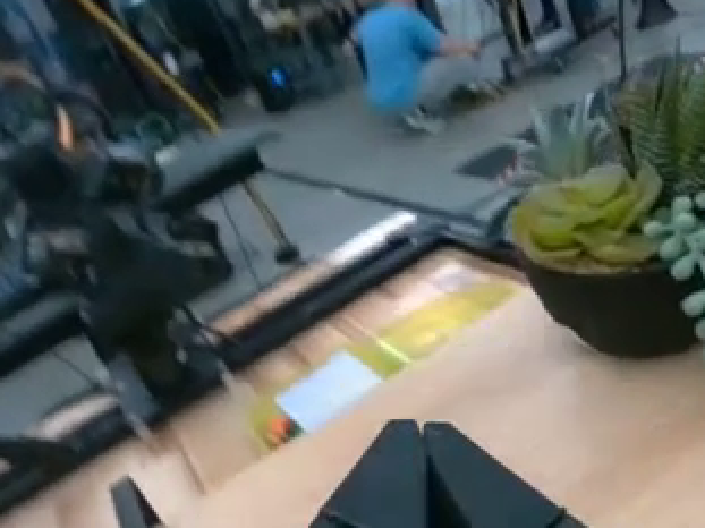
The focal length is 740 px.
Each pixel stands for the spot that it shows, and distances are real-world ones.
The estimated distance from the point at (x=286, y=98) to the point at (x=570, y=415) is 610.2 centimeters.
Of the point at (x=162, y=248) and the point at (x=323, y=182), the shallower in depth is the point at (x=162, y=248).
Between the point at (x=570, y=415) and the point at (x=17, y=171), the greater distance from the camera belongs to the point at (x=17, y=171).
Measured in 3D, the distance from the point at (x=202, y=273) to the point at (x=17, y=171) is 18.5 centimeters.
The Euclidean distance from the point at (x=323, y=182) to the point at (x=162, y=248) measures 426.2 centimeters.
